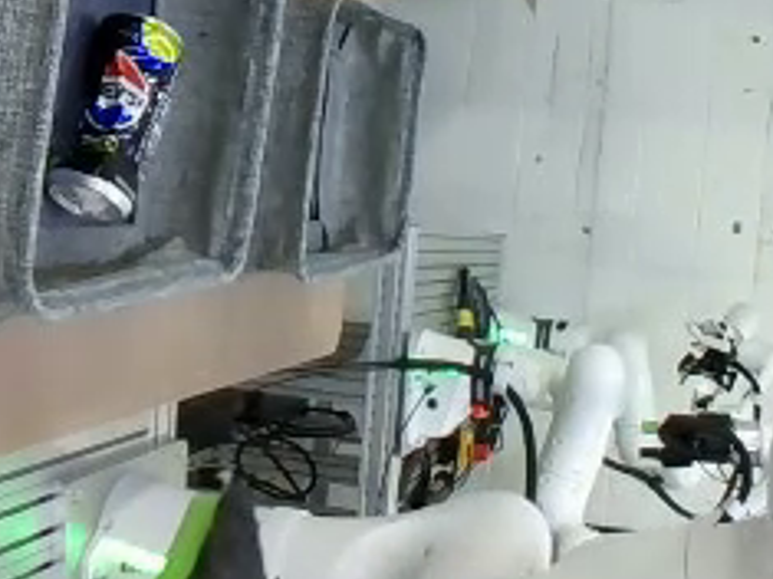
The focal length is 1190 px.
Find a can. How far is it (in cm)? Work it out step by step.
Pixel: (93, 182)
Endpoints: (82, 220), (149, 17)
Size in pixels = √((149 − 82)² + (220 − 17)²) = 214 px
Physical size ≈ 12.2 cm
Distance from the camera = focal length × physical size ÷ size in pixels = 1190 × 12.2 ÷ 214 = 67.8 cm
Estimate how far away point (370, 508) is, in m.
2.097
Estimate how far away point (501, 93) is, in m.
3.711
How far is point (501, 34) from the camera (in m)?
3.729
